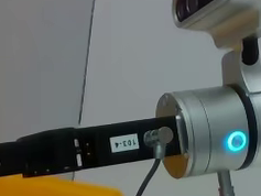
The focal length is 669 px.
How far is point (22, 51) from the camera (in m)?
0.747
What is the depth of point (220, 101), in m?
0.413
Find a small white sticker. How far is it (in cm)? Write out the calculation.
Pixel: (125, 139)
Edges: (110, 145), (138, 141)
Size in pixels = sqrt((138 - 110)^2 + (145 - 141)^2) = 28 px
Actual size: about 1.7 cm
Depth = focal length * actual size / size in pixels = 669 * 1.7 / 28 = 40.6 cm
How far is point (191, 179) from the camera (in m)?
0.880
